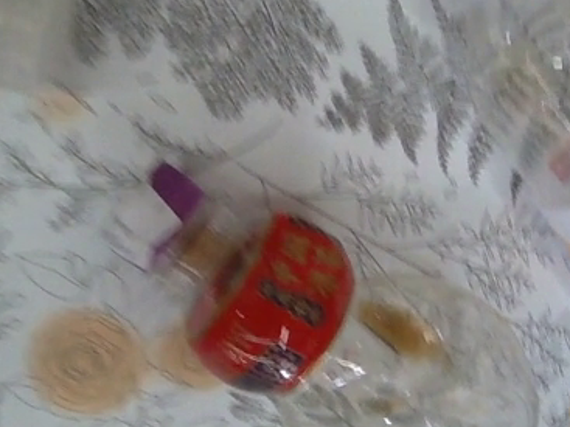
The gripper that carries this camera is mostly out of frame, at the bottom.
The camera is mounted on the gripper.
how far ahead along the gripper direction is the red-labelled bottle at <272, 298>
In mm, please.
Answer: 71
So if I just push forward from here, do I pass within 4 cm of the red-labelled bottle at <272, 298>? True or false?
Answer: True.
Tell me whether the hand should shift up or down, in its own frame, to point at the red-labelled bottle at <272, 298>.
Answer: down
